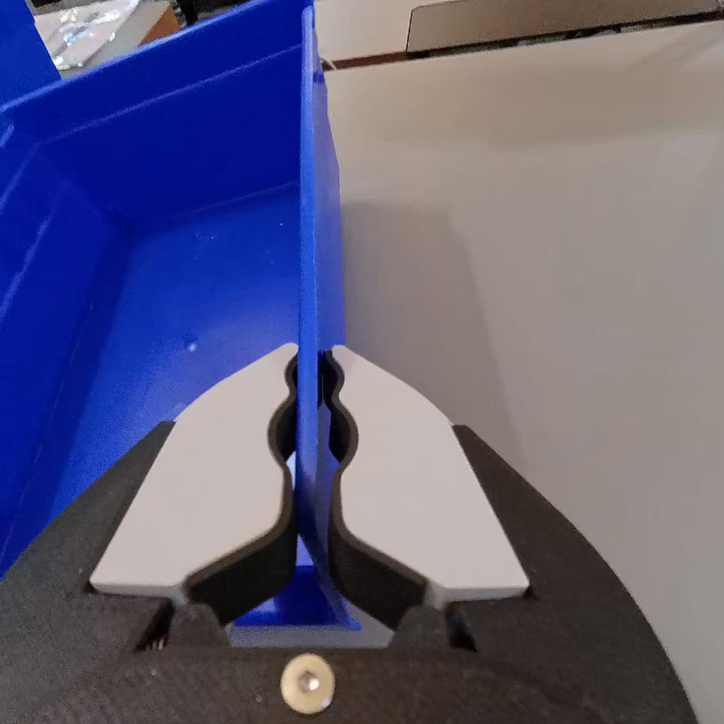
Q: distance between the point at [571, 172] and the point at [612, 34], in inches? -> 8.0 inches.
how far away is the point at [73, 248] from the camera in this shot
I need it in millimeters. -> 287 millimeters.
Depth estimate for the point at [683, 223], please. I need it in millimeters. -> 287 millimeters.
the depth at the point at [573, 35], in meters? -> 0.435 meters.
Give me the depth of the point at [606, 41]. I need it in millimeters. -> 412 millimeters.
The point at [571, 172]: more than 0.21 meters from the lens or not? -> Yes.
